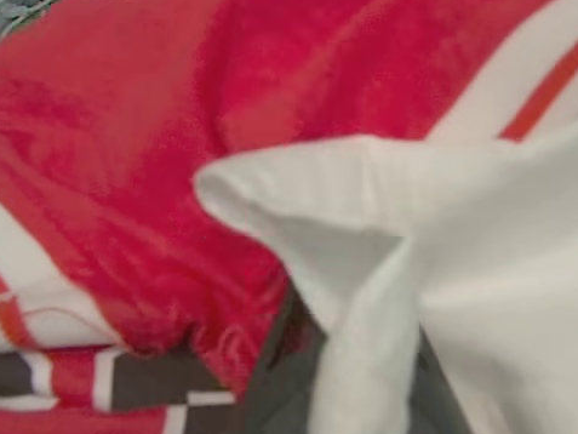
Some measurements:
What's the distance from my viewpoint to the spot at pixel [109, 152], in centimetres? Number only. 11.6
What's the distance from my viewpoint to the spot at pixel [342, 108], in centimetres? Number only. 11.1
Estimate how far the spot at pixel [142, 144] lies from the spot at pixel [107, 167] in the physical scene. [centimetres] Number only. 0.8
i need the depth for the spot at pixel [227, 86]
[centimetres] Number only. 11.7
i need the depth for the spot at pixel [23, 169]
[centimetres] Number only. 11.9
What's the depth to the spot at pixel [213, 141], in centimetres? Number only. 11.3
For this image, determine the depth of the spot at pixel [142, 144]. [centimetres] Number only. 11.5
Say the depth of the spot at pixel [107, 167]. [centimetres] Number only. 11.5
